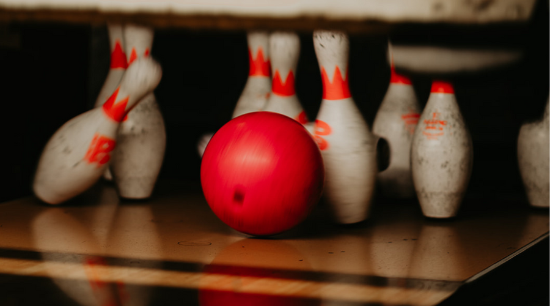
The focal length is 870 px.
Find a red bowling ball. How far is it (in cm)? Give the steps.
Position in the image: (261, 174)
Opposite edges: (216, 214), (308, 132)
Span in the image = √((308 - 216)² + (214 - 132)²) = 123 px
True span ≈ 21.3 cm
Distance = focal length × true span / span in the image = 870 × 21.3 / 123 = 150.7 cm
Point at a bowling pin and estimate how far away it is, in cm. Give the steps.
Position in the image: (343, 133)
Opposite edges: (326, 30), (355, 221)
Span in the image = √((355 - 326)² + (221 - 30)²) = 193 px
True span ≈ 35.9 cm
Distance = focal length × true span / span in the image = 870 × 35.9 / 193 = 161.8 cm
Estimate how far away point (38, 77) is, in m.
2.05
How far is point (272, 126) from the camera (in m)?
1.53
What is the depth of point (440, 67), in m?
0.74
